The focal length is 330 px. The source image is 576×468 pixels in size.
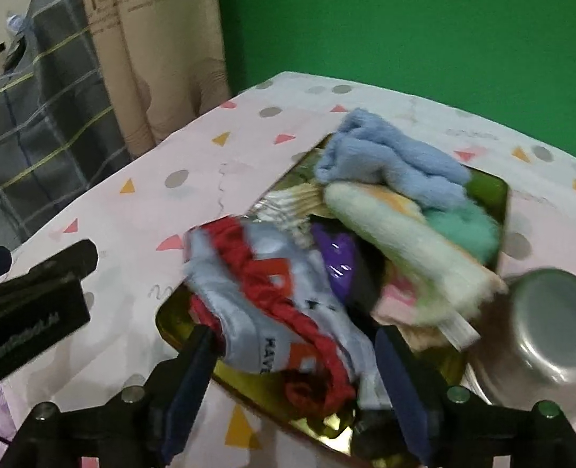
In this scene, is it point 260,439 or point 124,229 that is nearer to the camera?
point 260,439

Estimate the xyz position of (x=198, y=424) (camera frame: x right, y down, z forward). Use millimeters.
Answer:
(-60, 125, 183)

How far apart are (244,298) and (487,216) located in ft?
0.668

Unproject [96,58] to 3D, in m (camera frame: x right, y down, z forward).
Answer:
(-0.461, -0.426, 0.605)

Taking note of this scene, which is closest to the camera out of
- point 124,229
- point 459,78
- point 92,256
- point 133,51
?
point 92,256

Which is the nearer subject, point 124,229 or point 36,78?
point 124,229

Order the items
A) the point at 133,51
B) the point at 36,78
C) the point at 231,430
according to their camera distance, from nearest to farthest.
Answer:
the point at 231,430
the point at 133,51
the point at 36,78

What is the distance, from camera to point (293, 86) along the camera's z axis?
1.677 ft

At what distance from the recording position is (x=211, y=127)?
44.9 cm

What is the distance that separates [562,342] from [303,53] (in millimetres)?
575

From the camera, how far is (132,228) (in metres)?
0.322

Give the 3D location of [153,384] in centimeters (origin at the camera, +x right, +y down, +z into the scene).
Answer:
(-3.8, 4.2, 8.0)

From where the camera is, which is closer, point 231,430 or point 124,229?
point 231,430

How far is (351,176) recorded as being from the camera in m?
0.205

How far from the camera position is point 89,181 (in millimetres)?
664

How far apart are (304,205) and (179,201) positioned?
0.556ft

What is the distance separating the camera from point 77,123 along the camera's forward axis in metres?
0.620

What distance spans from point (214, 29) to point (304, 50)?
17.8 centimetres

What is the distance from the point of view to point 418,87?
42.7 centimetres

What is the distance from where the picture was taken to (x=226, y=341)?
0.116 m

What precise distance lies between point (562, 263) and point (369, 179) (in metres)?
0.201

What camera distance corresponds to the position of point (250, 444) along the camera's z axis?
171 millimetres

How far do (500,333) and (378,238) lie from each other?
0.102 meters
